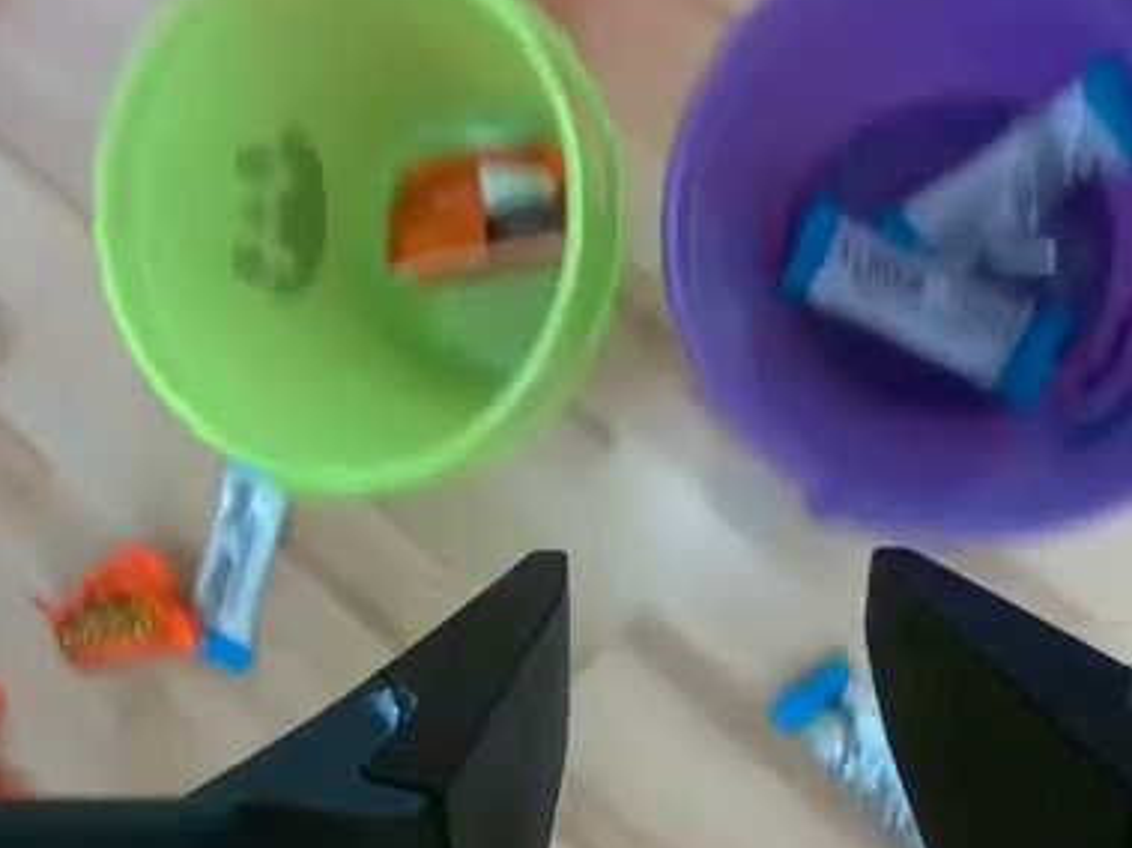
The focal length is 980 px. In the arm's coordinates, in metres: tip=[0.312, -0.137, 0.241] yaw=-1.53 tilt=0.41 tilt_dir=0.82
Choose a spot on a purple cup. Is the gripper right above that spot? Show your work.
Purple cup: pixel (1014, 234)
Spot straight below the gripper: (862, 474)
Offset right in the image: about 0.039 m
Offset up in the image: about 0.069 m
Image right, in the arm's axes = (cos(yaw), sin(yaw)) = (cos(-1.53), sin(-1.53)) = (0.041, -0.999)
Image up, in the arm's axes = (-sin(yaw), cos(yaw)) = (0.999, 0.041)
Move = offset right * image right + offset up * image up = 0.039 * (0.041, -0.999) + 0.069 * (0.999, 0.041) = (0.071, -0.036) m
New position = tip + move = (0.312, -0.137) + (0.071, -0.036) = (0.383, -0.173) m
Length of the move = sqrt(0.071^2 + (-0.036)^2) = 0.080 m
Lined up (within 0.02 m)? 0.080 >= 0.02, so no
